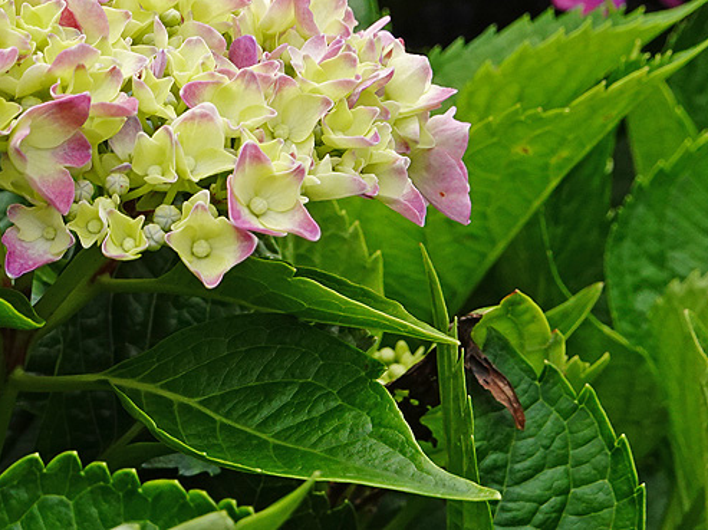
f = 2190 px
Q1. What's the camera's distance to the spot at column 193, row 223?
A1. 34.2 cm

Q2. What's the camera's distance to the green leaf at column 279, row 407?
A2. 36.5 cm

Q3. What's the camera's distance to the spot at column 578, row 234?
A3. 49.8 cm

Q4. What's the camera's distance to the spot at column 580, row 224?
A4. 49.8 cm

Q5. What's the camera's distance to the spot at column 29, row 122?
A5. 33.7 cm

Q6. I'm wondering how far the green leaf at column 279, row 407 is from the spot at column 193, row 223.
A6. 4.2 cm

